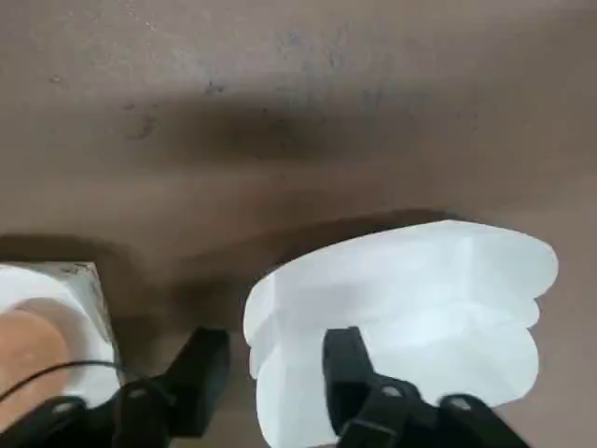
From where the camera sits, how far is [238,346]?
7.98 inches

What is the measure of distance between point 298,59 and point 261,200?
66 millimetres

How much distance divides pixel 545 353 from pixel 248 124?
0.245 meters

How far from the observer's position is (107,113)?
153mm

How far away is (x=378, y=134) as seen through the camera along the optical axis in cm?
17.4

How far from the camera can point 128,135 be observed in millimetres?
157

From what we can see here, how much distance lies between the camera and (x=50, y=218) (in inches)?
6.43

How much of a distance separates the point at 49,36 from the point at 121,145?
0.047 m

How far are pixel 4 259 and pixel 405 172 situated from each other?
196 mm

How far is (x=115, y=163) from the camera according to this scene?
0.160 m

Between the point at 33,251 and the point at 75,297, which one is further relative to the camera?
the point at 33,251

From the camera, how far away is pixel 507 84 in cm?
17.6

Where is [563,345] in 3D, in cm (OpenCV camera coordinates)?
(17.9, 8.0, 24.4)

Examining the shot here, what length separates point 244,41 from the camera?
0.151m

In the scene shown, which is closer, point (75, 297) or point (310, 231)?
point (75, 297)

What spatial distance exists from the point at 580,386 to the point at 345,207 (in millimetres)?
234

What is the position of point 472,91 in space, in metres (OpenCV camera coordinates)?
(0.083, -0.066, 0.174)

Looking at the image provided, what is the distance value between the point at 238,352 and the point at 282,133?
123 millimetres

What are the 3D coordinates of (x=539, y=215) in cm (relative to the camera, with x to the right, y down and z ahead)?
(13.6, -0.7, 20.5)

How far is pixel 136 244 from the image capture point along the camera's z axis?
0.570 feet

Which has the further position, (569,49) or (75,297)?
(569,49)
